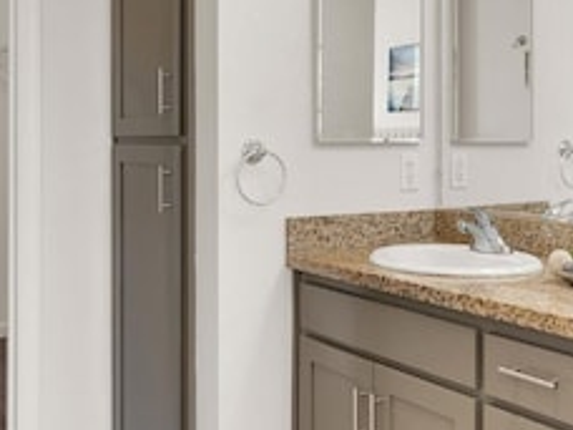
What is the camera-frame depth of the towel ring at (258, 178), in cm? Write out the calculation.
Edges: (260, 140), (260, 208)
Actual size across the line of sight: about 19.0 cm
Size in pixels = 208 - 140 = 68 px
Focal length: about 820 px
Depth = focal length * actual size / size in pixels = 820 * 19.0 / 68 = 229.1 cm
